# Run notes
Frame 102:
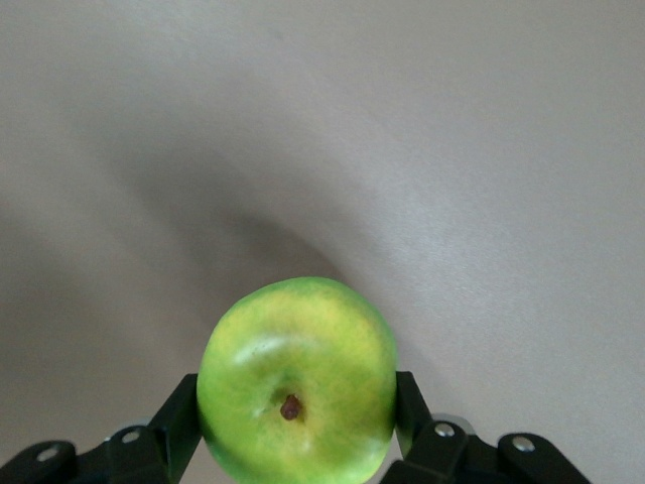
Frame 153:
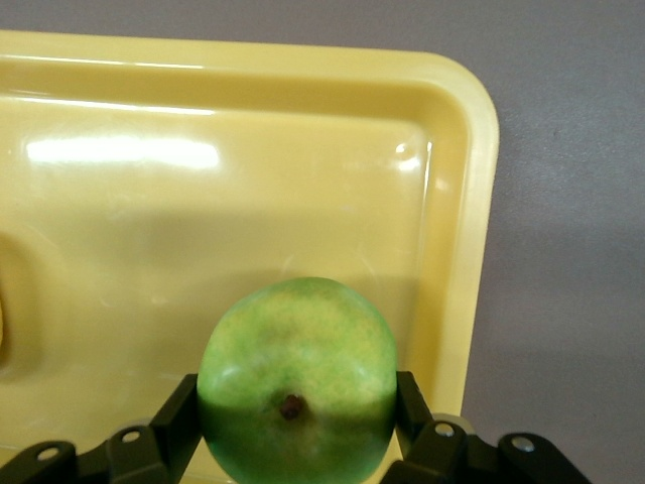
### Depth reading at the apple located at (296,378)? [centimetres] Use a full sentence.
The camera depth at the apple located at (296,378) is 12.8 cm.

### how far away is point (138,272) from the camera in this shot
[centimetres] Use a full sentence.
The distance from the camera to point (138,272) is 21.8 cm.

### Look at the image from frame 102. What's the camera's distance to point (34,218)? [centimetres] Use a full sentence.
Looking through the camera, point (34,218) is about 23.6 cm away.

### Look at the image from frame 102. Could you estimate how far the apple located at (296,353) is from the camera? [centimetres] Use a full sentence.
Looking through the camera, the apple located at (296,353) is about 12.8 cm away.

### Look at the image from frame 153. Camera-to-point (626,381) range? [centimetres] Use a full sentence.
Looking through the camera, point (626,381) is about 20.2 cm away.

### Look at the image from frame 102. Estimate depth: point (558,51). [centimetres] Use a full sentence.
Point (558,51) has a depth from the camera of 21.0 cm.

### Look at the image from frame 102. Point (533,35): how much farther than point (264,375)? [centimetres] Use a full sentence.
The depth of point (533,35) exceeds that of point (264,375) by 8.2 cm.

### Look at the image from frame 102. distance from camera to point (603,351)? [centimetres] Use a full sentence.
Point (603,351) is at a depth of 22.4 cm.

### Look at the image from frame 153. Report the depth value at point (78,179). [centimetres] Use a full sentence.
The estimated depth of point (78,179) from the camera is 21.4 cm.

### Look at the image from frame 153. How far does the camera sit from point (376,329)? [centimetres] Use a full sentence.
The range from the camera to point (376,329) is 14.2 cm.

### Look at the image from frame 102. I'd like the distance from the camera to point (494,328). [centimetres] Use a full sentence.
Relative to the camera, point (494,328) sits at a depth of 22.6 cm.

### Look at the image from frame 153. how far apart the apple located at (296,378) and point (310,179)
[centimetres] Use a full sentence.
Point (310,179) lies at a distance from the apple located at (296,378) of about 10.6 cm.

